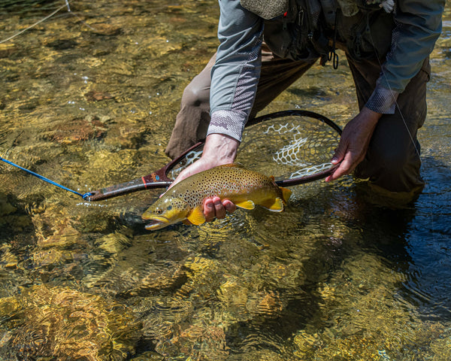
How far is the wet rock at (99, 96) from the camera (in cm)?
505.1
